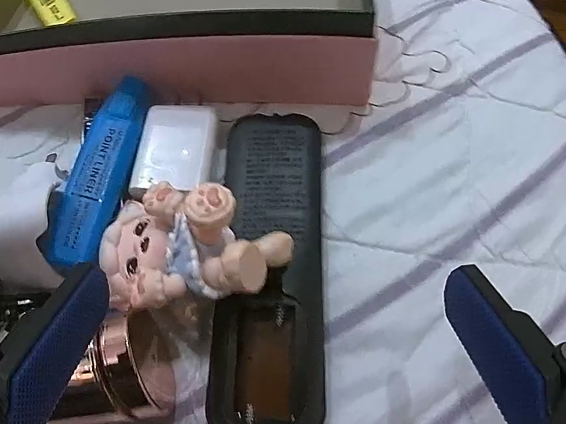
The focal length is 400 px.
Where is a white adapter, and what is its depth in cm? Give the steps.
Pixel: (177, 149)
Edges: (137, 151), (218, 151)
Apparent size = 218 - 137 = 81 px
True size ~ 3.9 cm
Distance from the camera = focal length * true size / apparent size = 400 * 3.9 / 81 = 19.3 cm
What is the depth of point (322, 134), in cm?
20.1
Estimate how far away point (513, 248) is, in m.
0.16
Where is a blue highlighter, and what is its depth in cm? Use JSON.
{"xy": [102, 175], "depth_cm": 16.7}
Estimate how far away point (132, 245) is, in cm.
14.5
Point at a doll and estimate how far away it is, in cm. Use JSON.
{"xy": [184, 250], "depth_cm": 13.2}
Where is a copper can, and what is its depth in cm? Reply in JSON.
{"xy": [125, 374], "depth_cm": 11.3}
